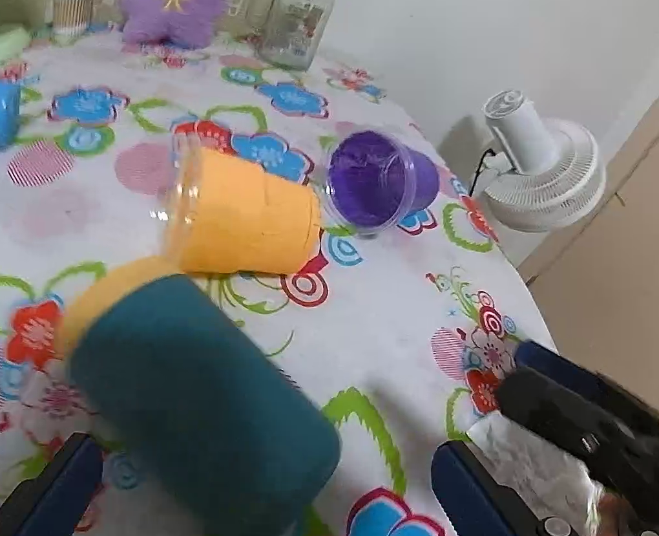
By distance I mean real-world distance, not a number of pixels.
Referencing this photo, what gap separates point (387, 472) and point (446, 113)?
0.786 m

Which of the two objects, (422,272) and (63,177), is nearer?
(63,177)

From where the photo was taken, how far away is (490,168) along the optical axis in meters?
0.732

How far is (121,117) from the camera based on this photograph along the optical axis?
292mm

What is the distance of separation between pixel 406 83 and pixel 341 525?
75.0cm

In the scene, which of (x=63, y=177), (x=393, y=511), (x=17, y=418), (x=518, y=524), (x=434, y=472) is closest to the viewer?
(x=518, y=524)

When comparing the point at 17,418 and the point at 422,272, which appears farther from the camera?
the point at 422,272

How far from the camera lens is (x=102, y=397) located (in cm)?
11.8

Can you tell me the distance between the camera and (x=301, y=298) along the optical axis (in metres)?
0.233

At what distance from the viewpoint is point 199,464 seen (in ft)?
0.377

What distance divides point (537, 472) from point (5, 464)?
0.306 metres

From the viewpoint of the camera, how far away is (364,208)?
0.299 meters

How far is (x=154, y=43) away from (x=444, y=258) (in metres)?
0.438

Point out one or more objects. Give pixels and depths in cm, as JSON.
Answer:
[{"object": "teal cup", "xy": [195, 422], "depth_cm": 11.7}, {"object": "orange cup", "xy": [244, 217], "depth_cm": 18.2}]

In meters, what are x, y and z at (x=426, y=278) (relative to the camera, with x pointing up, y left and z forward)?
(-0.006, -0.072, 0.291)

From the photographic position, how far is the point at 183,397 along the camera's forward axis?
11.9 cm

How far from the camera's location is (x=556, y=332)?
1.232 m

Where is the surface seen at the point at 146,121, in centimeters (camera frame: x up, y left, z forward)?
(13.1, 14.9, 29.8)
